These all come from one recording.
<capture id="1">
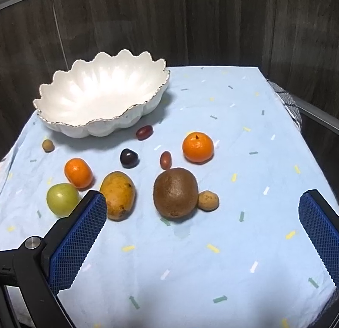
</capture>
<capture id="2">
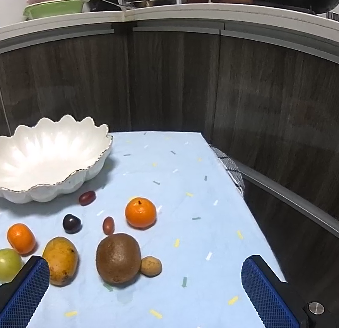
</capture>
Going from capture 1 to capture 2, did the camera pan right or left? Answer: Right.
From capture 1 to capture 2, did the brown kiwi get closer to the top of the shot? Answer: No.
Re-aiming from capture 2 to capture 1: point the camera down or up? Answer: Down.
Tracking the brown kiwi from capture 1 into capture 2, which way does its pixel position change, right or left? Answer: Left.
